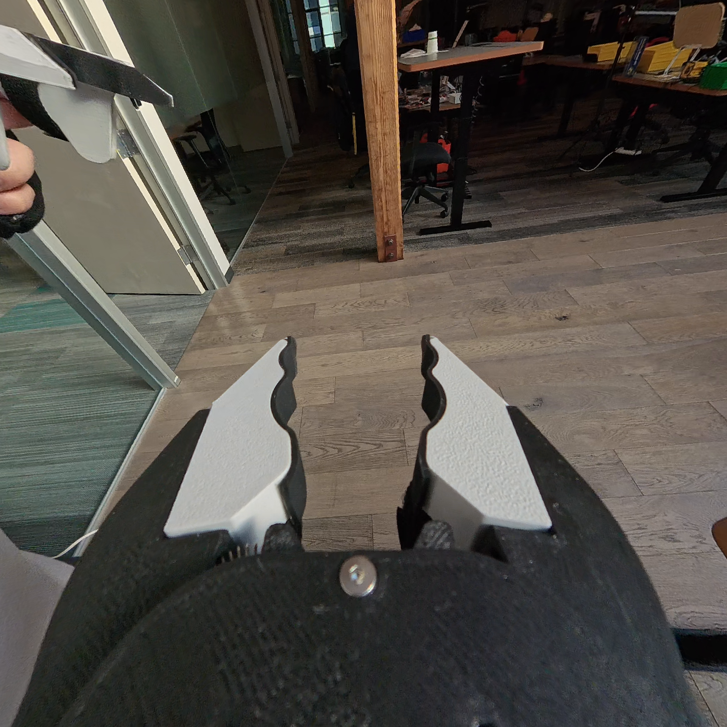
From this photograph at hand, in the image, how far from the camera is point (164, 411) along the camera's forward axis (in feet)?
4.999

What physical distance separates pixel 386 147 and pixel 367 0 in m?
0.550

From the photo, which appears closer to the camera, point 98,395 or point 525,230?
point 98,395

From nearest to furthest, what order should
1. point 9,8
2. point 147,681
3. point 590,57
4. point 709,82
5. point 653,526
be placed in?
point 147,681, point 653,526, point 9,8, point 709,82, point 590,57

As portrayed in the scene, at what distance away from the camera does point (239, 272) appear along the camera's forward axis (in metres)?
2.445

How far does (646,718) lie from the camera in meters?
0.038

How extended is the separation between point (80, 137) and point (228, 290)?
223.9 centimetres

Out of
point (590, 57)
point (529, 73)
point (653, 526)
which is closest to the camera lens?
point (653, 526)

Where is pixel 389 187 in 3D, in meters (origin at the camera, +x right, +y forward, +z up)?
(0.161, 1.889, 1.089)

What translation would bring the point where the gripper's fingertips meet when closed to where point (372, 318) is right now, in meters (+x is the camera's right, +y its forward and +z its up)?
(0.055, 1.672, 0.258)

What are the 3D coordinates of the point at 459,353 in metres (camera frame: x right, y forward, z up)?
(0.487, 1.548, 0.051)

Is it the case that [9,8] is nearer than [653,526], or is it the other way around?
[653,526]

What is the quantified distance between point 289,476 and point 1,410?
8.445 feet

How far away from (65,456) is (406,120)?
3.224 m

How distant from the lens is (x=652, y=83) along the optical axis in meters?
2.254

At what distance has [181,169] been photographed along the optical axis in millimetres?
1893

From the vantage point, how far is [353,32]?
3182 millimetres

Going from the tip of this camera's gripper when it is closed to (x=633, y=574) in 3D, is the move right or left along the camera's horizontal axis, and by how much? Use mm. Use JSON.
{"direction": "right", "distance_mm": 49}

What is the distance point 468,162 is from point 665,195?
6.492 feet

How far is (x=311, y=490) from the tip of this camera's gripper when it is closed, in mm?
1141

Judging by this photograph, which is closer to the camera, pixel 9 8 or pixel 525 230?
pixel 9 8

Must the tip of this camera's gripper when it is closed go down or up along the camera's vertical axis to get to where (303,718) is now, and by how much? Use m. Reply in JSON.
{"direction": "down", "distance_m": 0.057}

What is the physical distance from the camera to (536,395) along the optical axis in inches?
52.08

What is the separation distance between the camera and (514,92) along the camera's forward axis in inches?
179.83

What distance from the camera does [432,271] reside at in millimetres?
2092

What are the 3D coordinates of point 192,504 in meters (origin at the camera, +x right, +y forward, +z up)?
(-0.036, 0.065, -0.030)

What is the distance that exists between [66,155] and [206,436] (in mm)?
2530
